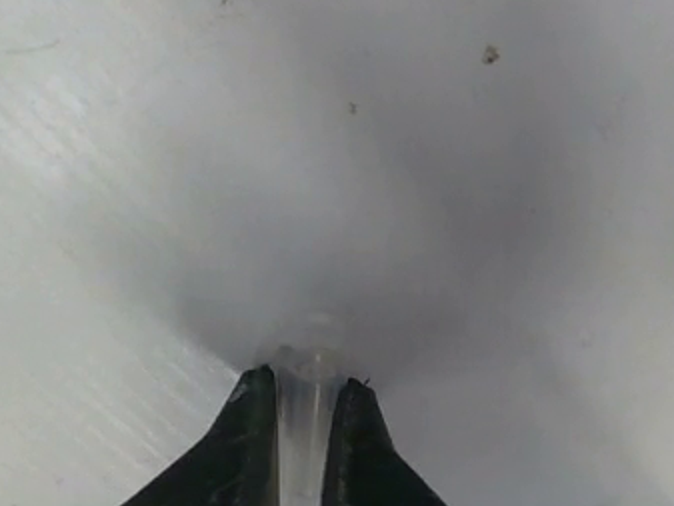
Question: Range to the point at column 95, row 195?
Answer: ~13.3 centimetres

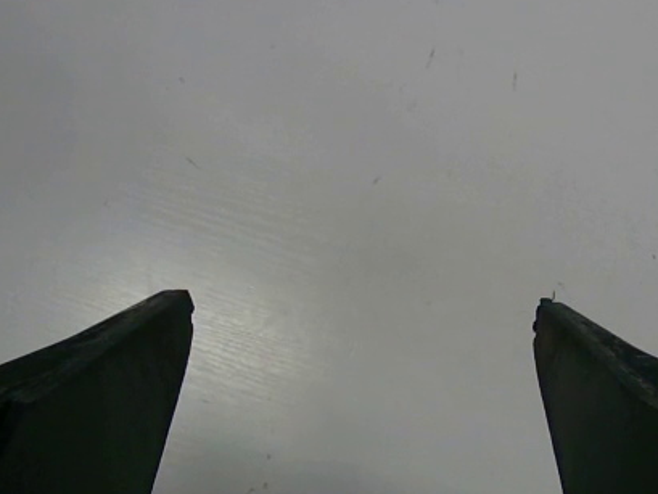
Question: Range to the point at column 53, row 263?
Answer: ~37.6 centimetres

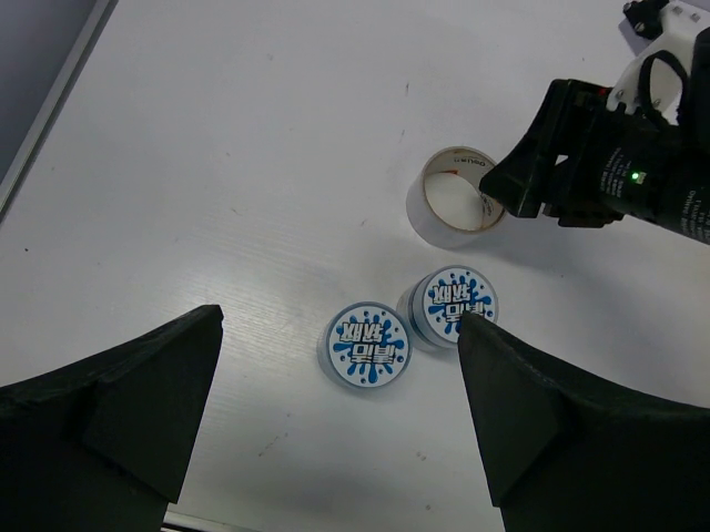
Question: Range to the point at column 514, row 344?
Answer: ~10.7 centimetres

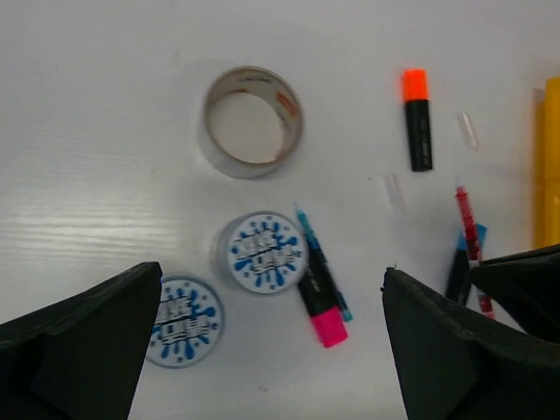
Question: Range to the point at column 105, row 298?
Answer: ~10.6 centimetres

